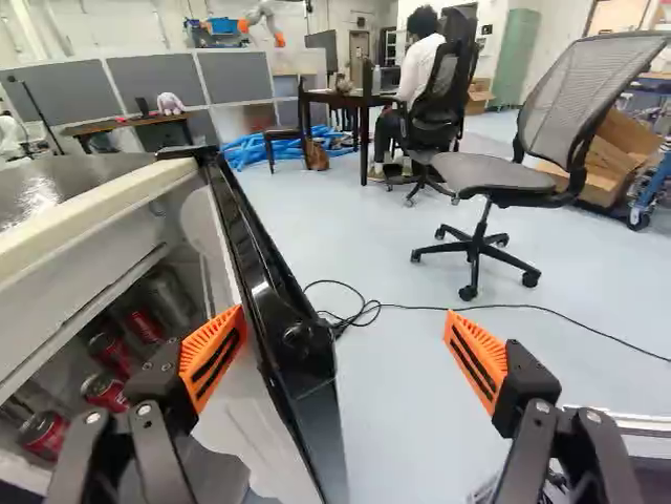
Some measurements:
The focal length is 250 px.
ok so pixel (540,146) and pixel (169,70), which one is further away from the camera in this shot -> pixel (169,70)
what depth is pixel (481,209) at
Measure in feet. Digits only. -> 6.6
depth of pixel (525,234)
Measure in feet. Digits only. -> 5.5
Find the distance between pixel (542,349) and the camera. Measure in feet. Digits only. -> 3.3
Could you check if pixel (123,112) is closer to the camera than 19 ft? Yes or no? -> yes
